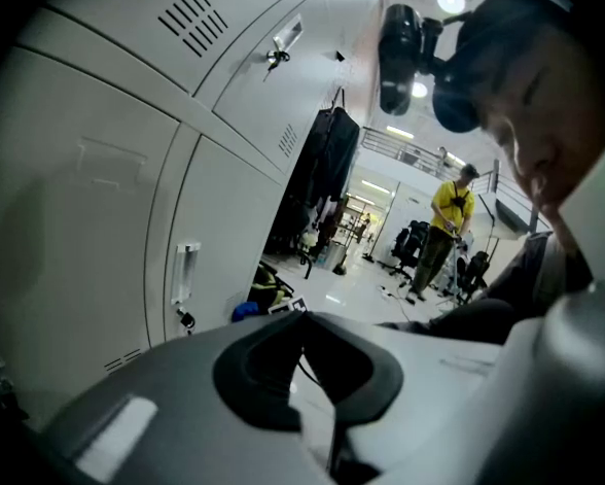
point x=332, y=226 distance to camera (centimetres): 164.8
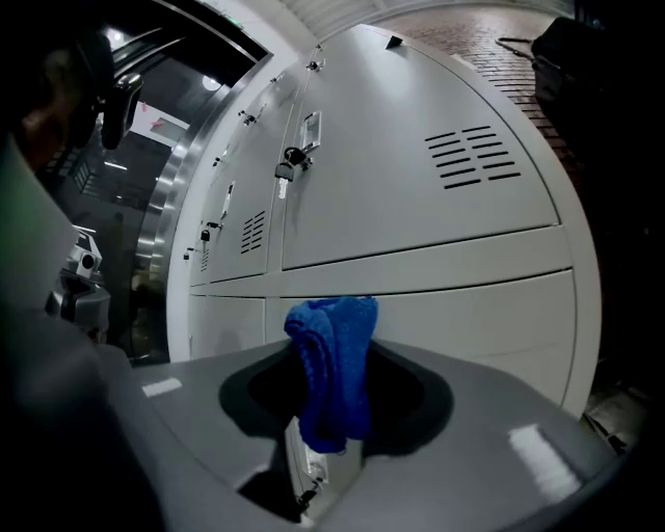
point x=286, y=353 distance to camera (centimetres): 7.4
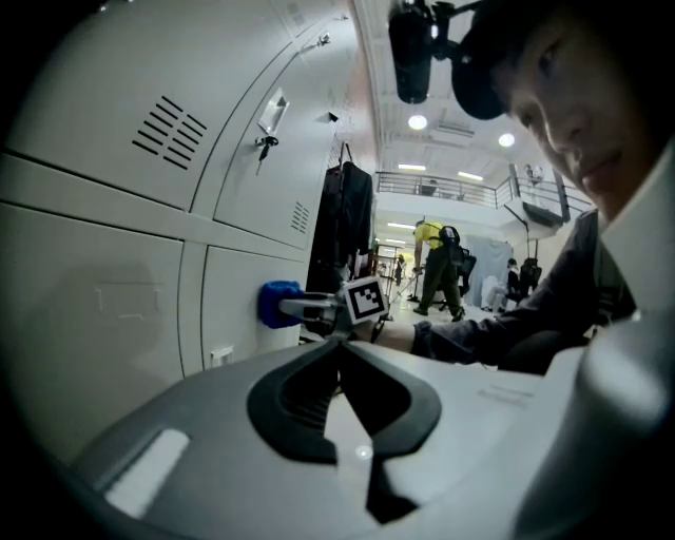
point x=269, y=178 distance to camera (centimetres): 24.2
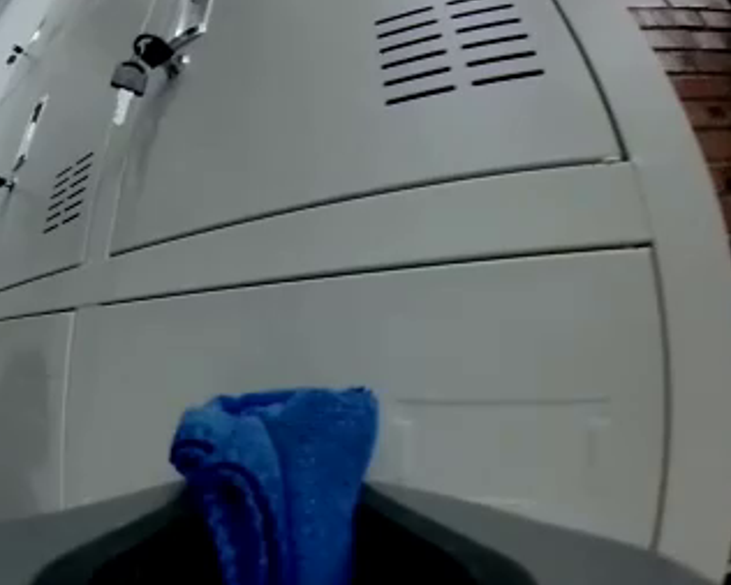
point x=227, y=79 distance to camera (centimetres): 17.7
